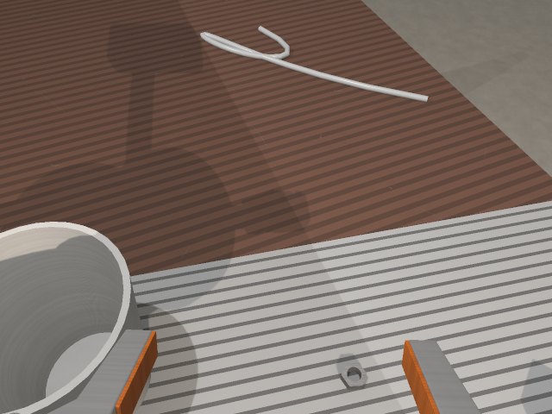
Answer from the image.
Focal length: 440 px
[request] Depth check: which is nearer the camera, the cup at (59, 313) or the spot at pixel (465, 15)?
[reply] the cup at (59, 313)
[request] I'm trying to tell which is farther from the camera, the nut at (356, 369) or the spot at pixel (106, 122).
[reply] the spot at pixel (106, 122)
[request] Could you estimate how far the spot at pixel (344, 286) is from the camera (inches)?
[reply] 11.4 in
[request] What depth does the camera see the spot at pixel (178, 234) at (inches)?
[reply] 12.5 in
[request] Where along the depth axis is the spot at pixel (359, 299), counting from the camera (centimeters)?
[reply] 28.5 cm
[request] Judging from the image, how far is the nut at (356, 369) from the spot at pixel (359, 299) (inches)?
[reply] 1.9 in
